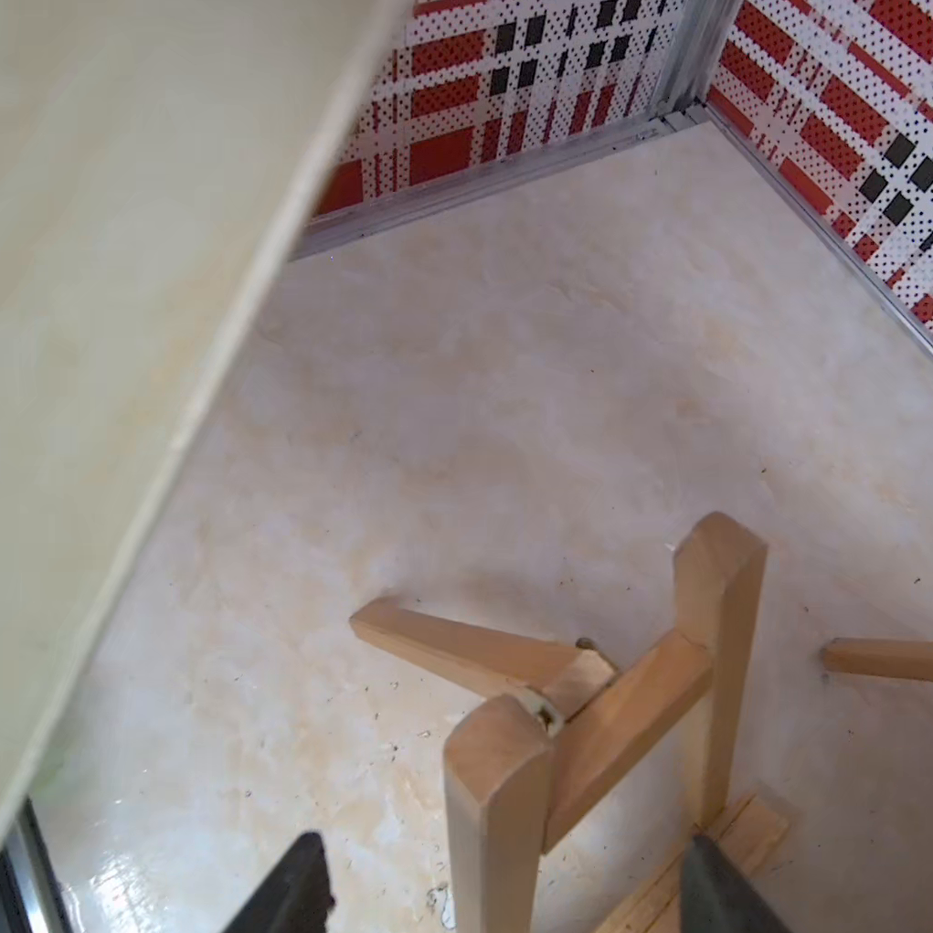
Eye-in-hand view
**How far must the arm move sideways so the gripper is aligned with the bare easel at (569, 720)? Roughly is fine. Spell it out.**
right: two centimetres

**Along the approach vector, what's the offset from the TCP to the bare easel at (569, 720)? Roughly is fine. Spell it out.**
six centimetres

